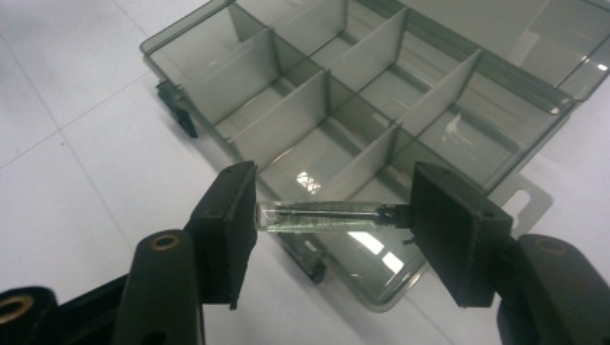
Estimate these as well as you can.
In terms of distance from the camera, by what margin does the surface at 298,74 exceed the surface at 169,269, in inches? approximately 5.1 inches
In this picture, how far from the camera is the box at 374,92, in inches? approximately 7.9 inches
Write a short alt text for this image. A robot gripper holding a small clear tube over a divided plastic organizer.
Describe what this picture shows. Two black gripper fingers hold a small clear tube above an open, see-through plastic case with dividers, which rests on a pale surface.
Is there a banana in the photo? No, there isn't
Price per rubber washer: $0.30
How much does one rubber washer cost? One rubber washer costs $0.30.
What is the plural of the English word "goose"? Geese
